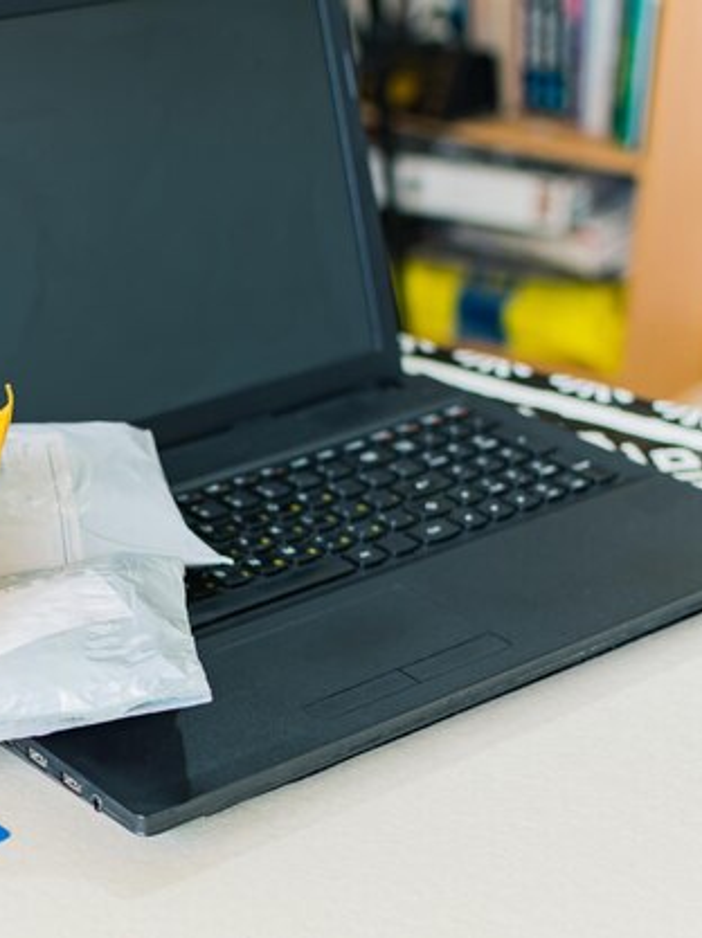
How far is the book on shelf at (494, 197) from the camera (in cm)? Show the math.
Edge pixels: (370, 166), (616, 202)
Physical span ~ 26.8 cm
Span in pixels = sqrt((616 - 370)**2 + (202 - 166)**2) = 249 px
Focal length ~ 3070 px
Depth = focal length * physical span / span in pixels = 3070 * 26.8 / 249 = 330.4 cm
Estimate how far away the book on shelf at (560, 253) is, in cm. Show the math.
Edge pixels: (439, 239), (633, 211)
Physical span ~ 20.9 cm
Span in pixels = sqrt((633 - 439)**2 + (239 - 211)**2) = 196 px
Depth = focal length * physical span / span in pixels = 3070 * 20.9 / 196 = 327.4 cm
